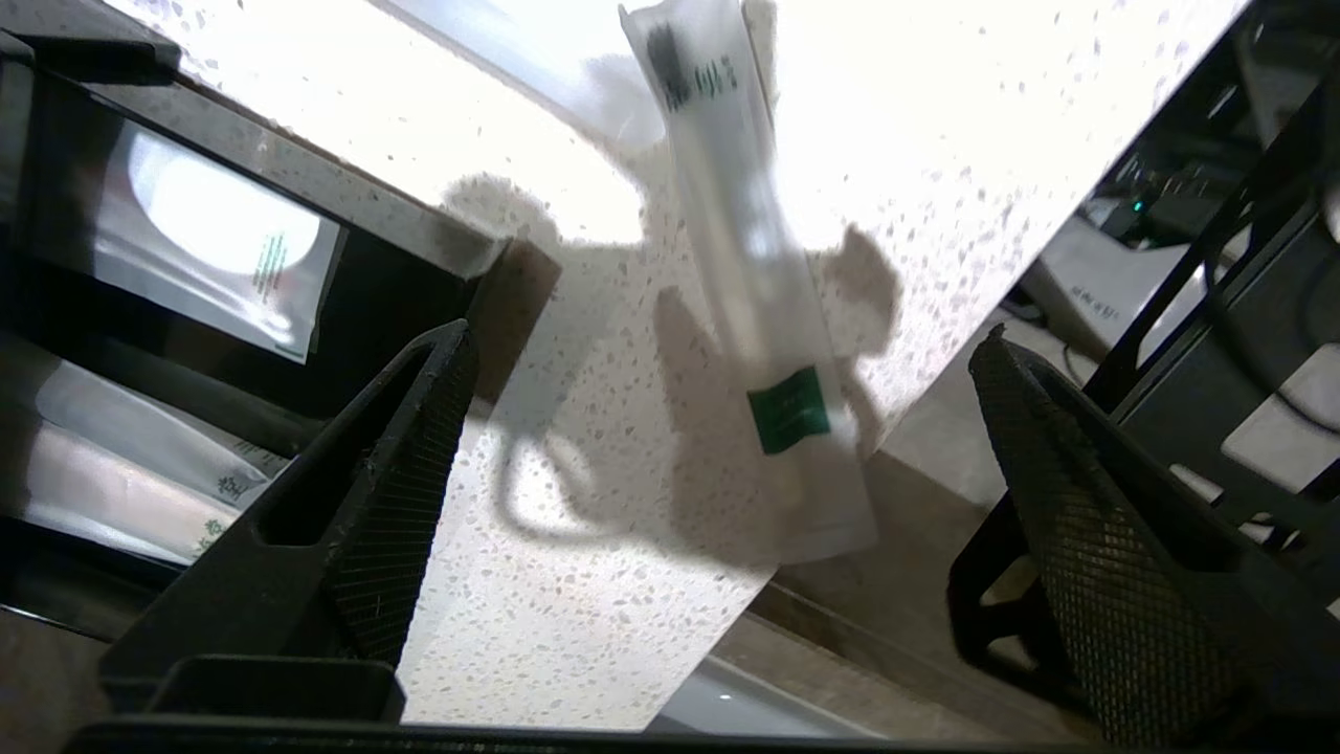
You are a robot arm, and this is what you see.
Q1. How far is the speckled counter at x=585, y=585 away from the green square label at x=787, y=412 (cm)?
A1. 12.3 cm

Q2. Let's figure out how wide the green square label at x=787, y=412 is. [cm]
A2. 2.7 cm

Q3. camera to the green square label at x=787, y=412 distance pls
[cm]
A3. 25.0 cm

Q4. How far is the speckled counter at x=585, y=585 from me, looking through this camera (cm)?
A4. 30.0 cm

